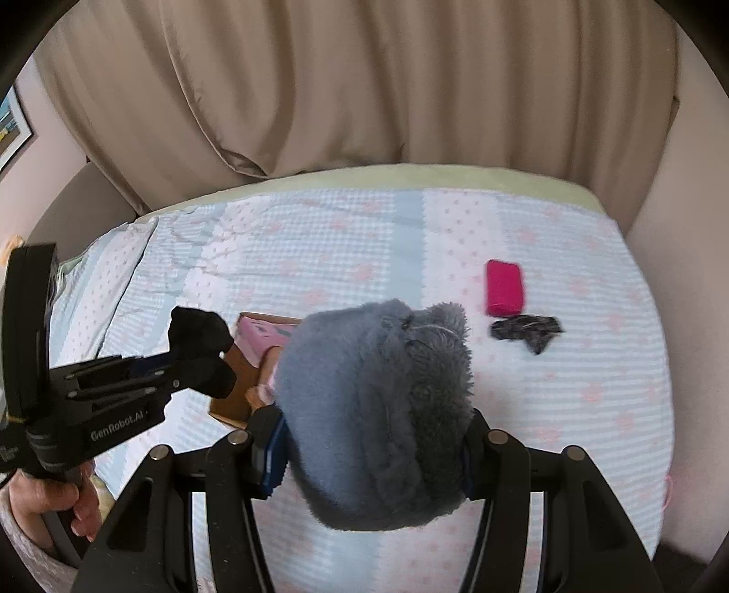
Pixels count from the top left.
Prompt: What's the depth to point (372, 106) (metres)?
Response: 0.601 metres.

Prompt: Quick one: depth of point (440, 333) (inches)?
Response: 3.7 inches.

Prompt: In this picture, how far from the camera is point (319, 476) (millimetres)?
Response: 84 millimetres.

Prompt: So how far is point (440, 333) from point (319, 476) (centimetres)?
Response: 6.5 centimetres.

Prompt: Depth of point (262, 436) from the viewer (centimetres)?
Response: 8.3 centimetres.

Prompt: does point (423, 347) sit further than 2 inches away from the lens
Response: Yes.

